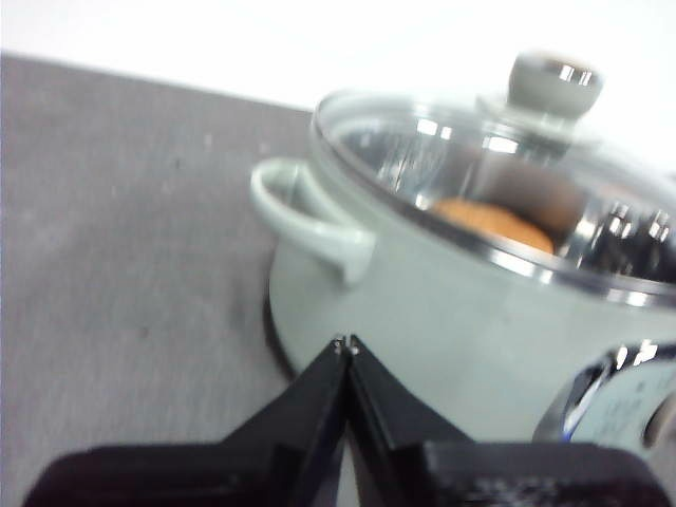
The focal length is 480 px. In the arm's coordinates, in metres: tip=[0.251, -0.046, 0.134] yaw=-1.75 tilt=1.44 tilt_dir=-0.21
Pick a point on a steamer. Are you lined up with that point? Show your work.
Steamer: at (444, 318)
Going straight down, the gripper lands: below the picture
Gap right in the picture ≈ 0.042 m
Gap up in the picture ≈ 0.046 m
Picture right, in the arm's axes = (cos(yaw), sin(yaw)) = (cos(-1.75), sin(-1.75)) = (-0.178, -0.984)
Picture up, in the arm's axes = (-sin(yaw), cos(yaw)) = (0.984, -0.178)
Move = gap right × picture right + gap up × picture up = 0.042 × (-0.178, -0.984) + 0.046 × (0.984, -0.178) = (0.038, -0.050) m
Target = tip + move = (0.251, -0.046) + (0.038, -0.050) = (0.289, -0.096) m
Distance to move = √(0.038² + (-0.050)²) = 0.063 m
Lined up (within 0.02 m)? 0.063 ≥ 0.02, so no
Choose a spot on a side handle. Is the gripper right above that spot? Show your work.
Side handle: at (305, 217)
Going straight down, the gripper lands: below the picture
Gap right in the picture ≈ -0.017 m
Gap up in the picture ≈ 0.090 m
Picture right, in the arm's axes = (cos(yaw), sin(yaw)) = (cos(-1.75), sin(-1.75)) = (-0.178, -0.984)
Picture up, in the arm's axes = (-sin(yaw), cos(yaw)) = (0.984, -0.178)
Move = gap right × picture right + gap up × picture up = -0.017 × (-0.178, -0.984) + 0.090 × (0.984, -0.178) = (0.092, 0.001) m
Target = tip + move = (0.251, -0.046) + (0.092, 0.001) = (0.343, -0.045) m
Distance to move = √(0.092² + 0.001²) = 0.092 m
Lined up (within 0.02 m)? 0.092 ≥ 0.02, so no
